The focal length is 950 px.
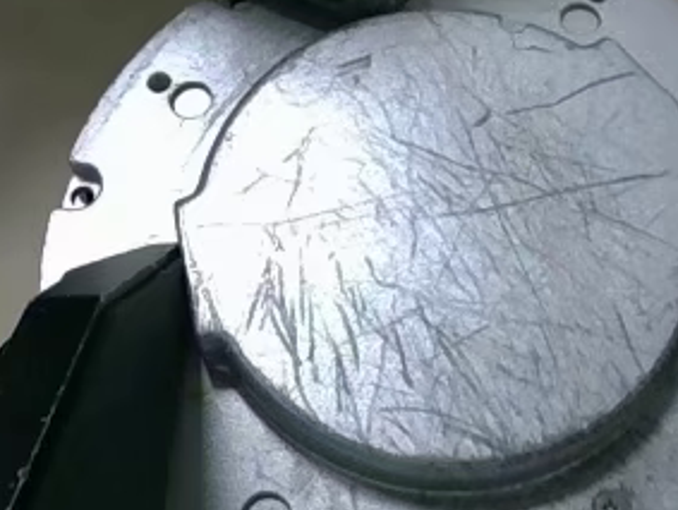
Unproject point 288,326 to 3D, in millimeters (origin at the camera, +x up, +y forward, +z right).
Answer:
(-7, 92, -5)

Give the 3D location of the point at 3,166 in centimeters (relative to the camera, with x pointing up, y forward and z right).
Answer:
(1.5, 16.2, -5.7)

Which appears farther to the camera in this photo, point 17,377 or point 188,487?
point 188,487

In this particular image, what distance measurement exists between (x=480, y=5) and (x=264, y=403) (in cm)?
5.3

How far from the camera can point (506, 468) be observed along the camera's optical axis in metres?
0.089

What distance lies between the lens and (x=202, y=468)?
9.4 centimetres

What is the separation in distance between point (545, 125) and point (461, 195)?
0.012 m

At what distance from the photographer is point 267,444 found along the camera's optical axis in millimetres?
95

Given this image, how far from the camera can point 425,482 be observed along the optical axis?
0.091 m

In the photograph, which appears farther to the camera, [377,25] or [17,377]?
[377,25]

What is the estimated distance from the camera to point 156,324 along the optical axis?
0.090 meters

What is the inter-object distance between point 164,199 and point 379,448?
0.037 metres

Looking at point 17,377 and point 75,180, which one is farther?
point 75,180

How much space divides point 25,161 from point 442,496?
0.336ft

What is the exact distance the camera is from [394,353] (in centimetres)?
9.2

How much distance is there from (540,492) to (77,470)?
0.045 meters

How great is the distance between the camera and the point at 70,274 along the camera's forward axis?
3.47 inches

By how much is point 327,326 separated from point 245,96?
29 millimetres

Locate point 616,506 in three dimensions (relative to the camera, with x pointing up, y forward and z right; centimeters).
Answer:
(-2.4, 9.1, 2.6)

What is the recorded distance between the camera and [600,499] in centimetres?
9.2

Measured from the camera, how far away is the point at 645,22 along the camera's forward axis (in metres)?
0.112
